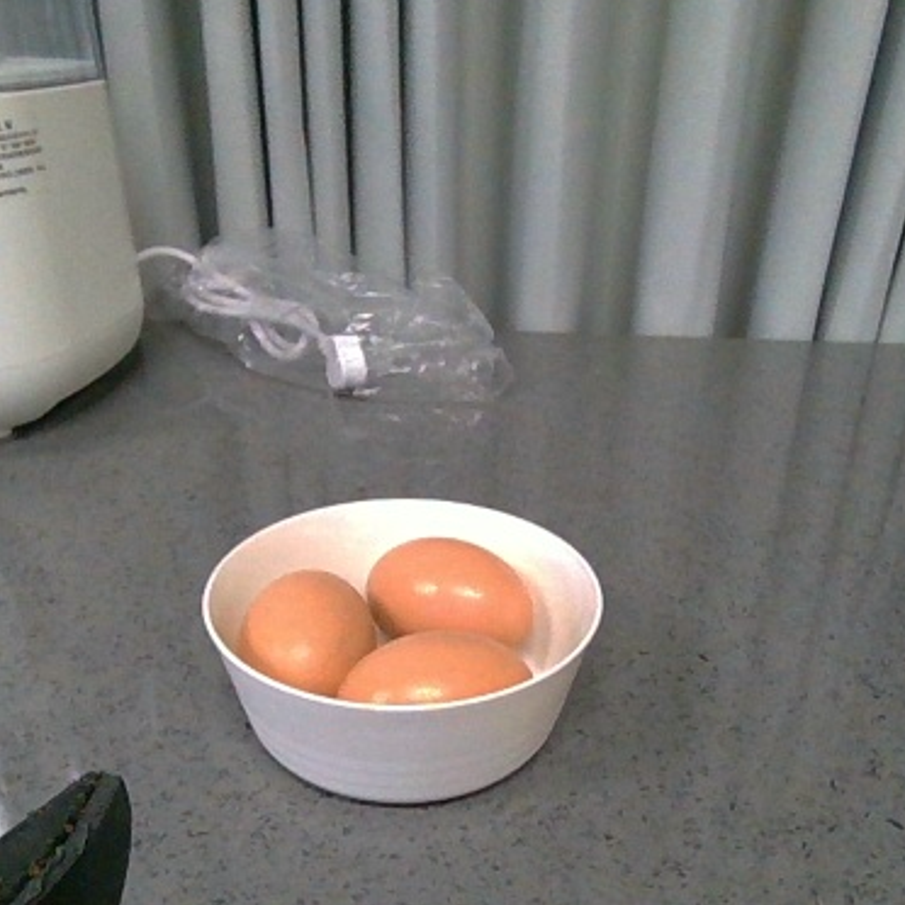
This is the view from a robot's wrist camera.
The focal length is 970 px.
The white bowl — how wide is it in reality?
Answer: 11 centimeters.
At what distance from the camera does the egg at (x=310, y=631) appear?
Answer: 28 centimeters.
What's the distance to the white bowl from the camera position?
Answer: 26 centimeters.
